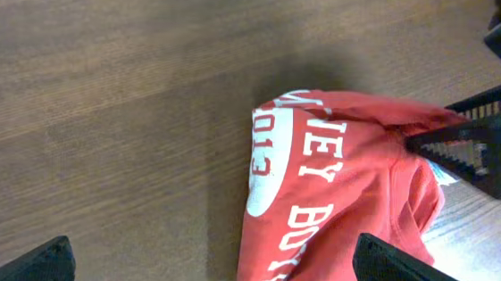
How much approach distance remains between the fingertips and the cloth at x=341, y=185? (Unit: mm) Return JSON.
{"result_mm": 151}
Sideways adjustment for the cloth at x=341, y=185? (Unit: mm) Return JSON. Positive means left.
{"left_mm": -115}
